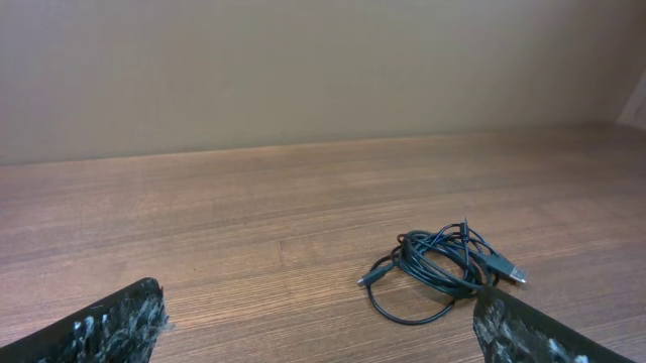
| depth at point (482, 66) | 69 cm |
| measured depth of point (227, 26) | 52 cm |
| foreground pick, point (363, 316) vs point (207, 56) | Point (363, 316) |
